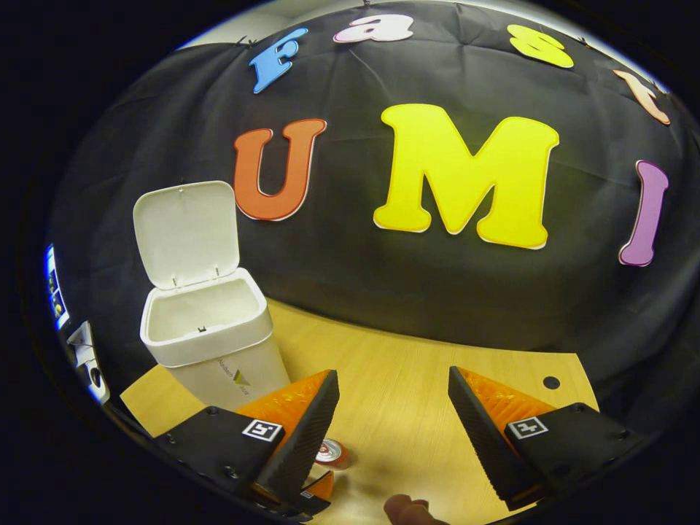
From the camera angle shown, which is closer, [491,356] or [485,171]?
[485,171]

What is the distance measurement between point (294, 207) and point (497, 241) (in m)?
0.485

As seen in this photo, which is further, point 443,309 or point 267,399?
point 443,309

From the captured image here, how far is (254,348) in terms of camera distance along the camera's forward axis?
28.2cm

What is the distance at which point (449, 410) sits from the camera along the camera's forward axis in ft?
1.187

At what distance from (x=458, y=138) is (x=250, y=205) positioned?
58.4 cm

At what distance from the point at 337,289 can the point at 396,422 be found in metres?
0.395

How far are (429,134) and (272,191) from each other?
0.433m

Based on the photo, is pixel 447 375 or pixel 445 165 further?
pixel 447 375

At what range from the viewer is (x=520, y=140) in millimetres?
300

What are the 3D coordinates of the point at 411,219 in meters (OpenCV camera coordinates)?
(0.124, -0.100, 0.459)

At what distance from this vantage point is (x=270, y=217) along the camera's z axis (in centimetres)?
62.2

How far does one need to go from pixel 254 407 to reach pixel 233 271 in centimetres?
41.0

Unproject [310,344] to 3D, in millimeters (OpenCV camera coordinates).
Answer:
(-115, 251, 600)

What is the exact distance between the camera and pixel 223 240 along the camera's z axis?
408 mm

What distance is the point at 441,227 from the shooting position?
0.436 meters

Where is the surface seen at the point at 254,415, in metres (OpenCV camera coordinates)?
(-0.052, 0.082, 0.083)

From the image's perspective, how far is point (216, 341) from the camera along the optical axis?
24.4cm

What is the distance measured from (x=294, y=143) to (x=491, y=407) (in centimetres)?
67.0

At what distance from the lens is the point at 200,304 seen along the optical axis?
1.331 ft

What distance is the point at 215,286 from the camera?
414 millimetres
